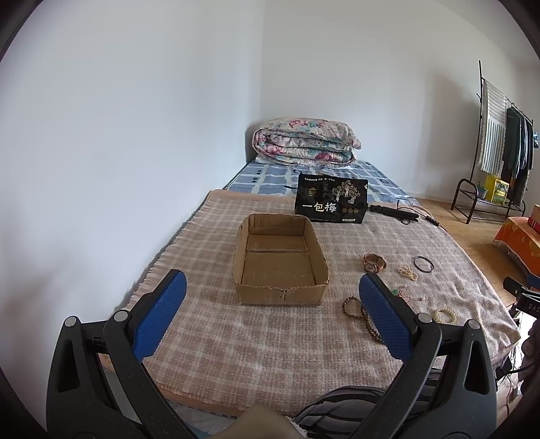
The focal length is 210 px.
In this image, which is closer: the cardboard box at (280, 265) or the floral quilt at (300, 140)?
the cardboard box

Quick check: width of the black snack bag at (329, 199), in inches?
approx. 5.7in

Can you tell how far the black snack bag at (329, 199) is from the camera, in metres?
approx. 0.642m

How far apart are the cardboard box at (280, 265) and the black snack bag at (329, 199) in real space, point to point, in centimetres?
approx. 29.3cm

